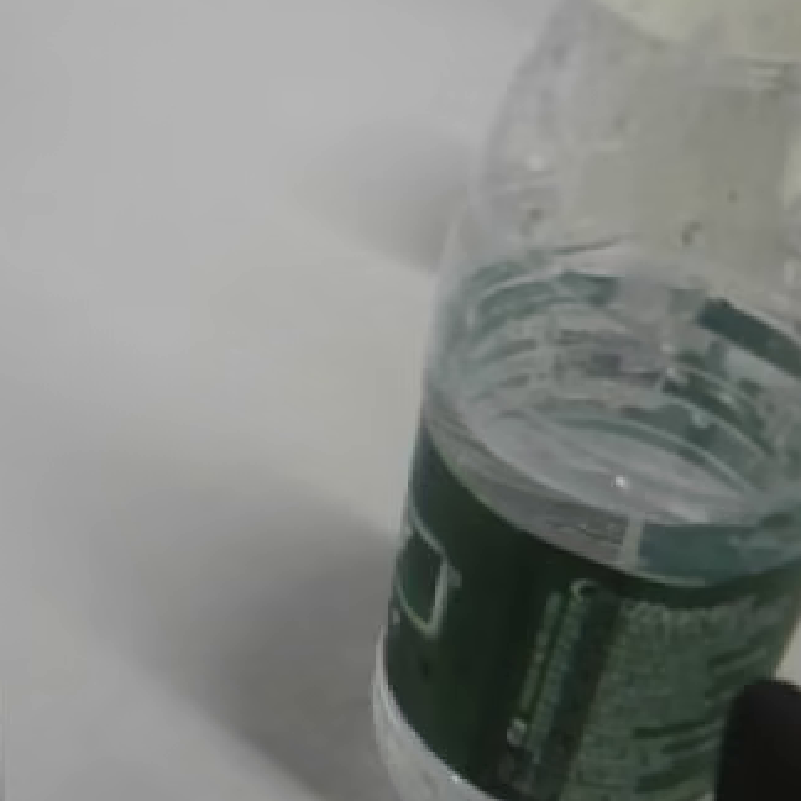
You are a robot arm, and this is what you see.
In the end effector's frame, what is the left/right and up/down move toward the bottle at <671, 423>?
30 mm to the right, then 27 mm up

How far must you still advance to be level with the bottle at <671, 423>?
17 mm

